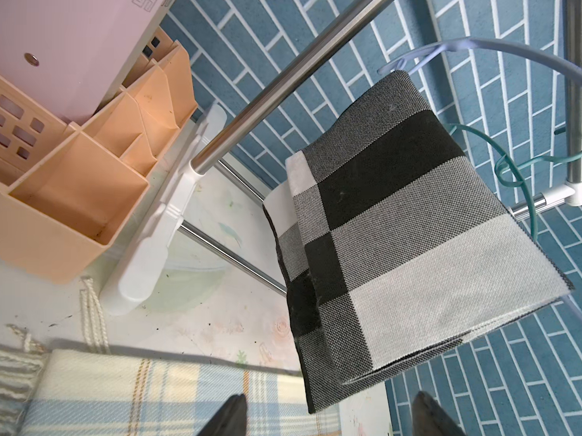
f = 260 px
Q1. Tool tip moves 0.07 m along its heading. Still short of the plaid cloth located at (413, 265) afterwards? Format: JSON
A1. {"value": true}

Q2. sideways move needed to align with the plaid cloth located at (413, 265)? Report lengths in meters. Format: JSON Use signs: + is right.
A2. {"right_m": 0.081}

